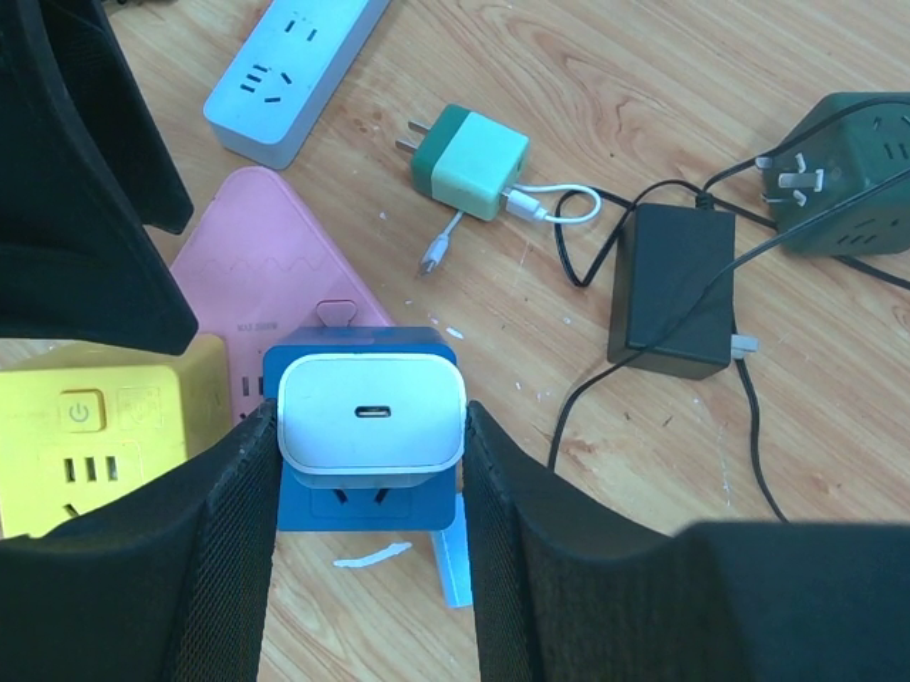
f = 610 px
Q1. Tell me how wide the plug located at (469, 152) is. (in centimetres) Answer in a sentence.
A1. To fit around the plug located at (469, 152), the fingers should spread 4.8 centimetres.

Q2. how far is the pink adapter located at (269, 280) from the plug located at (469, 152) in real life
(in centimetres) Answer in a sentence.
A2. The estimated distance from the pink adapter located at (269, 280) to the plug located at (469, 152) is 11.2 centimetres.

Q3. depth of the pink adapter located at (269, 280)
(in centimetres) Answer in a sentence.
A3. Along the camera's viewing axis, the pink adapter located at (269, 280) is 25.2 centimetres out.

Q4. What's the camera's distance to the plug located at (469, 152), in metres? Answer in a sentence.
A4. The distance from the camera to the plug located at (469, 152) is 0.285 metres.

